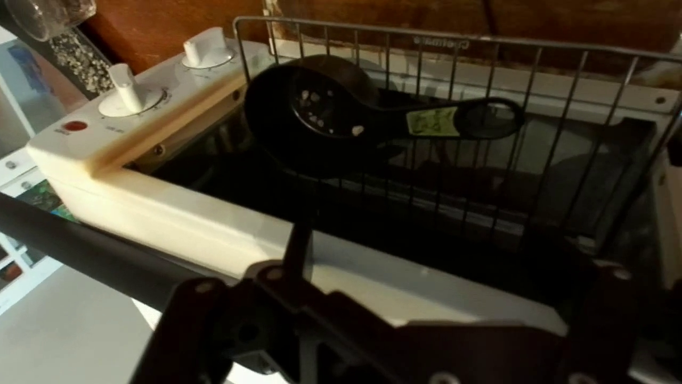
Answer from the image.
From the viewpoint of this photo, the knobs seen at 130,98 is 23.3 cm away.
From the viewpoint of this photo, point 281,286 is 10.8 cm away.
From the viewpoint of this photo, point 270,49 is 30.1 cm away.
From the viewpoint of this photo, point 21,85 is 156.3 cm away.
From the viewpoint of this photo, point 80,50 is 44.7 cm away.
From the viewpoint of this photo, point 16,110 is 155.0 cm away.
